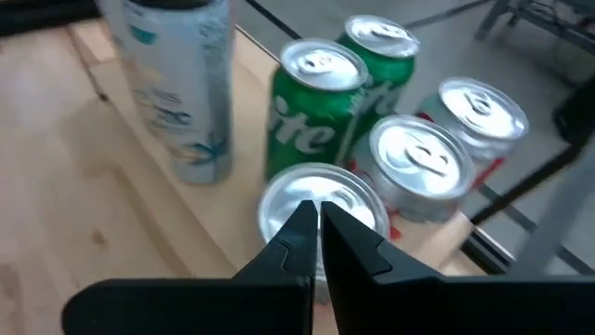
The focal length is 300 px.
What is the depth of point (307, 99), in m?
0.18
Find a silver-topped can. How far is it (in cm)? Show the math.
Pixel: (469, 108)
Edge pixels: (444, 81), (505, 157)
Size in the image = sqrt((505 - 444)^2 + (157 - 81)^2) = 97 px
True size ≈ 6.0 cm
Depth = focal length * true size / size in the image = 300 * 6.0 / 97 = 18.6 cm
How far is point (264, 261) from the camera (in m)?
0.06
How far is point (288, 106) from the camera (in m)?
0.19
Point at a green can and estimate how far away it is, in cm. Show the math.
Pixel: (321, 73)
Edge pixels: (270, 107), (357, 115)
Size in the image = sqrt((357 - 270)^2 + (115 - 107)^2) = 87 px
True size ≈ 5.7 cm
Depth = focal length * true size / size in the image = 300 * 5.7 / 87 = 19.7 cm
